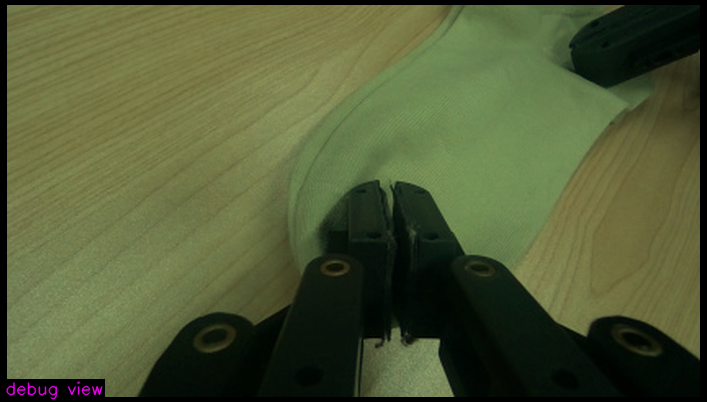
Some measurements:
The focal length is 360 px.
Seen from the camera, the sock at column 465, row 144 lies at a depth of 12.0 cm.
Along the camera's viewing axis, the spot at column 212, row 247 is 10.3 cm out.
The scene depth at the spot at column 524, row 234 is 11.5 cm.
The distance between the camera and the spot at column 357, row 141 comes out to 10.5 cm.
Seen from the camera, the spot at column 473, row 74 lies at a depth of 13.5 cm.
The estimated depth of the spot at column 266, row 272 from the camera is 10.4 cm.
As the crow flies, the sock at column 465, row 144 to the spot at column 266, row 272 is 7.7 cm.
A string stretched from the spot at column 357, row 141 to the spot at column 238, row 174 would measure 4.0 cm.
